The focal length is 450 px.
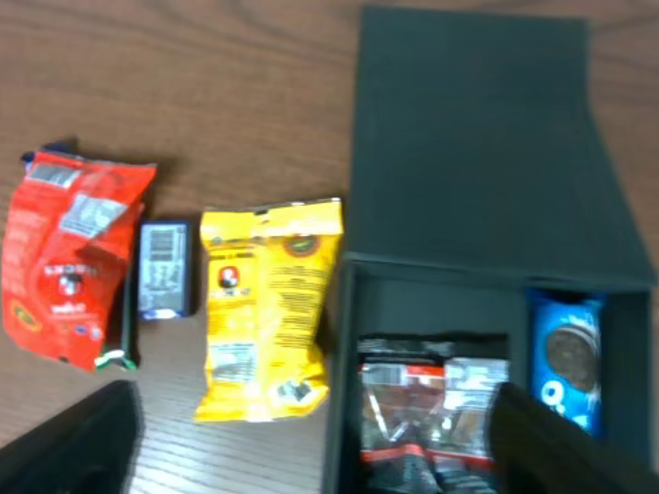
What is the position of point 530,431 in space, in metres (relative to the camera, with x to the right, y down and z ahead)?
(0.034, 0.031, 0.077)

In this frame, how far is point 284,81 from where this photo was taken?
390 mm

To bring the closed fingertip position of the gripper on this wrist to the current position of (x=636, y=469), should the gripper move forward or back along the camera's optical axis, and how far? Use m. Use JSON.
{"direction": "back", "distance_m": 0.034}

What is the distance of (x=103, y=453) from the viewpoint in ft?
0.262

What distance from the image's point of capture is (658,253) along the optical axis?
14.66 inches

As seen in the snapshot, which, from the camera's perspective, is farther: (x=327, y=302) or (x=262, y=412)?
(x=327, y=302)

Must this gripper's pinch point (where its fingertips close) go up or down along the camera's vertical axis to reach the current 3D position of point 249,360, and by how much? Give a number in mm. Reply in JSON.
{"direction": "down", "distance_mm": 48}

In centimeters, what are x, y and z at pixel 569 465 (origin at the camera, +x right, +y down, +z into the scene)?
(3.5, 3.2, 6.6)

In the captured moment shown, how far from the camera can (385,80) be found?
1.276 feet

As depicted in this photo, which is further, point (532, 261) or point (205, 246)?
point (205, 246)

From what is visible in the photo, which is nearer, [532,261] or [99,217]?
[532,261]

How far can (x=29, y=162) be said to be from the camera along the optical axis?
355mm

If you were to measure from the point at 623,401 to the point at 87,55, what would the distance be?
50.5 centimetres

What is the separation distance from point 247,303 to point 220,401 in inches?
2.89

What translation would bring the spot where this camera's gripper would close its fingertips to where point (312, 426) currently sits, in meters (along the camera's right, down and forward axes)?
(-0.009, 0.107, 0.254)

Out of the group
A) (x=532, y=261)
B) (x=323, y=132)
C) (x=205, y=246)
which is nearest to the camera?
(x=532, y=261)

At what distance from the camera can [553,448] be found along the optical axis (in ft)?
0.228

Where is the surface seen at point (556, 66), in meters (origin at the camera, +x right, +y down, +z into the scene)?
(0.197, -0.157, 0.394)

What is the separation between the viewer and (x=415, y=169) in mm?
332

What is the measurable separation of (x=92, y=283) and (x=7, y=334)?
0.120 m

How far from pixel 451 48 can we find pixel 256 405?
33.8 cm

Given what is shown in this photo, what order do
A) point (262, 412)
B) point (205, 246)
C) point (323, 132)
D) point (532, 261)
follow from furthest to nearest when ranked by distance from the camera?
point (323, 132), point (205, 246), point (262, 412), point (532, 261)

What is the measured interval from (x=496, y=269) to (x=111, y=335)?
0.287 metres

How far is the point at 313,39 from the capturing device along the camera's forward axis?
0.396m

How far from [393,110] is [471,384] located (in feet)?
0.735

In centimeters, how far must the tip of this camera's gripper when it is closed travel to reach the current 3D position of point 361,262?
19.6

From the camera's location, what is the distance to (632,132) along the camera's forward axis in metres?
0.387
